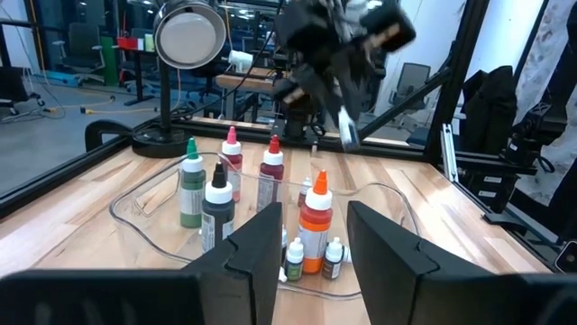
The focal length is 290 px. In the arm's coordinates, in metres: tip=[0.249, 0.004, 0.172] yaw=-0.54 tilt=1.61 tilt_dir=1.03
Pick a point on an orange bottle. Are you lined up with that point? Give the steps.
Orange bottle: pixel (315, 217)
Spot straight below the gripper: below the image
Gap right in the image ≈ 0.027 m
Gap up in the image ≈ 0.181 m
Image right, in the arm's axes = (cos(yaw), sin(yaw)) = (cos(-0.54), sin(-0.54)) = (0.858, -0.514)
Image up, in the arm's axes = (-sin(yaw), cos(yaw)) = (0.514, 0.858)
Move = gap right × image right + gap up × image up = 0.027 × (0.858, -0.514) + 0.181 × (0.514, 0.858) = (0.116, 0.141) m
New position = tip + move = (0.249, 0.004) + (0.116, 0.141) = (0.365, 0.145) m
Length of the move = √(0.116² + 0.141²) = 0.183 m
Lined up (within 0.02 m)? 0.183 ≥ 0.02, so no
